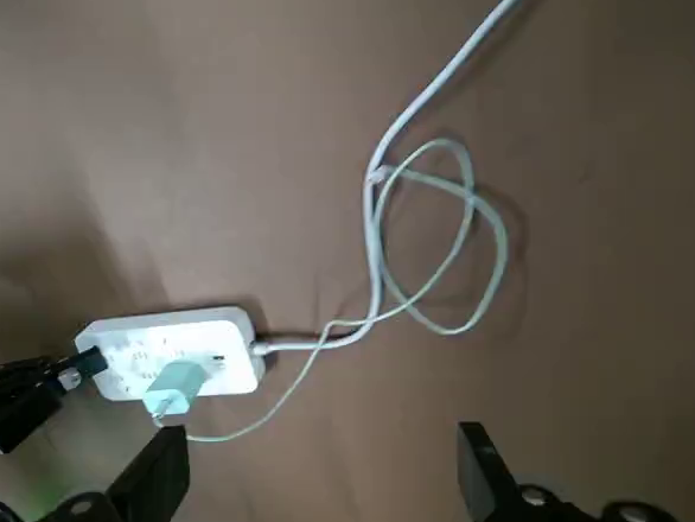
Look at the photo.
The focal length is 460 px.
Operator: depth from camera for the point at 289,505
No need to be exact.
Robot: 57 cm
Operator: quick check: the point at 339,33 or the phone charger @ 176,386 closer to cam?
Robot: The point at 339,33
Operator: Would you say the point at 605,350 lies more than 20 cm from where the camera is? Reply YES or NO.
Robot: YES
